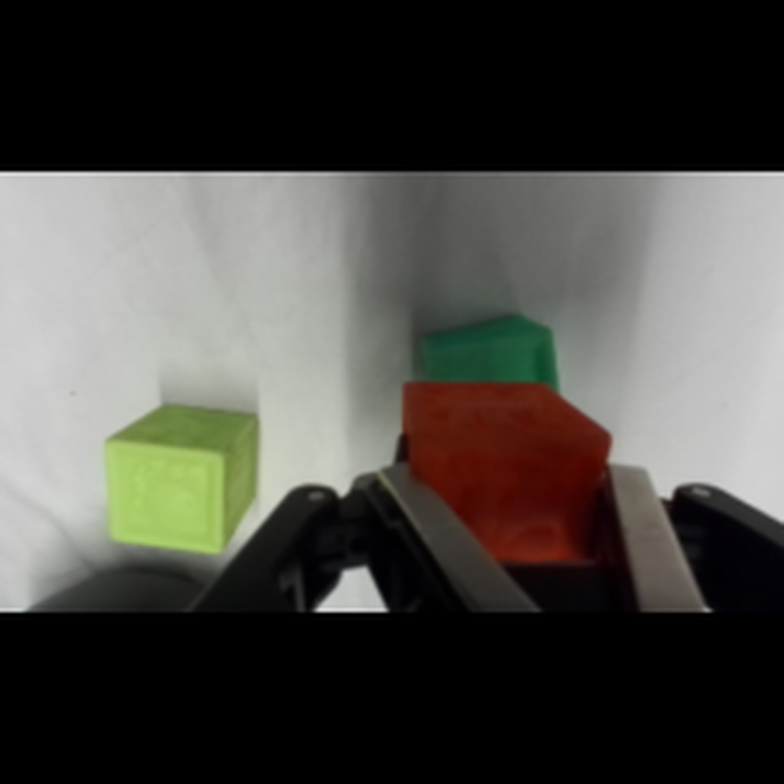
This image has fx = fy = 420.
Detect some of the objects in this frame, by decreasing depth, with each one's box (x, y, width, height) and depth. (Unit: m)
1. lime green block: [105, 406, 154, 147]; 0.199 m
2. lime green block: [420, 315, 140, 77]; 0.179 m

